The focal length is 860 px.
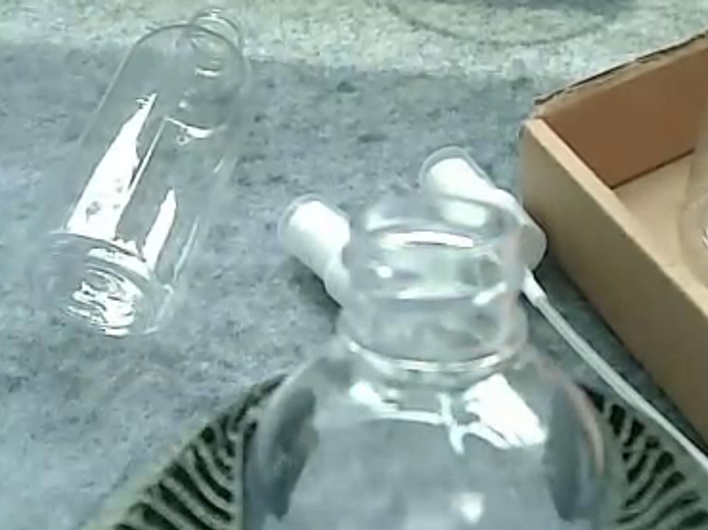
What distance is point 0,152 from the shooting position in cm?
29.2

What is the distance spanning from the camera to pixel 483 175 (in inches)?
9.45

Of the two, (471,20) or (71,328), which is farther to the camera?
(471,20)

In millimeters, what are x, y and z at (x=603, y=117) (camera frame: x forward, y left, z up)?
(226, -67, 40)

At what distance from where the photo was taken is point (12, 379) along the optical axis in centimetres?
23.4

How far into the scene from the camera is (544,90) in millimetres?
279

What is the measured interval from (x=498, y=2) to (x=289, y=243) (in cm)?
13.6

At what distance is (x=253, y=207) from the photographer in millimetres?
263

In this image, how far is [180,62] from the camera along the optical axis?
300 millimetres

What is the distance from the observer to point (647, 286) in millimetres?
187

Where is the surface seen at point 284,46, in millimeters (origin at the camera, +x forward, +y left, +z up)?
(311, 25, 78)

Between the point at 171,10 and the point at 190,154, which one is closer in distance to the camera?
the point at 190,154

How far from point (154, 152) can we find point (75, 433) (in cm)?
9.6

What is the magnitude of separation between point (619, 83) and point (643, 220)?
4.2 centimetres

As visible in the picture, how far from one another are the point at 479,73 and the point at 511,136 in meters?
0.033

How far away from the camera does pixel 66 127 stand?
29.6cm

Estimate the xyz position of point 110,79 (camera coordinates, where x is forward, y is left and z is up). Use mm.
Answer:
(311, 85, 65)

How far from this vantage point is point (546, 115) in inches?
8.49

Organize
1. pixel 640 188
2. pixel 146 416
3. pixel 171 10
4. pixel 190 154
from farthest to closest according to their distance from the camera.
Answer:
pixel 171 10
pixel 190 154
pixel 640 188
pixel 146 416

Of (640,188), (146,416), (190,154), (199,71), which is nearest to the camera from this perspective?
(146,416)

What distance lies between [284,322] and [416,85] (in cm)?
10.2

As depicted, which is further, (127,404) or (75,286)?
(75,286)

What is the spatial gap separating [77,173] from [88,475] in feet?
0.349
